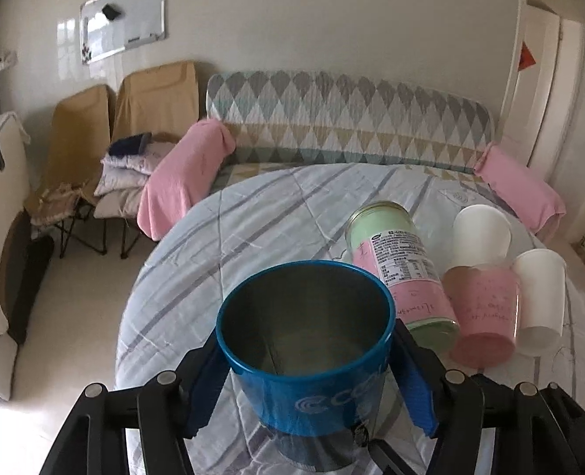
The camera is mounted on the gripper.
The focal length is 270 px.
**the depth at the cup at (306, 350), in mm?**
120 mm

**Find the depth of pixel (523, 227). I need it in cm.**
31.8 cm

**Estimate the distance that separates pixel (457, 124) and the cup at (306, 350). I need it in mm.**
1536 mm

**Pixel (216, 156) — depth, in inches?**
41.5 in

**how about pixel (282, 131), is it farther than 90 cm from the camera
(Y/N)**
Y

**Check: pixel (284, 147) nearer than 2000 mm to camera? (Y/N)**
Y

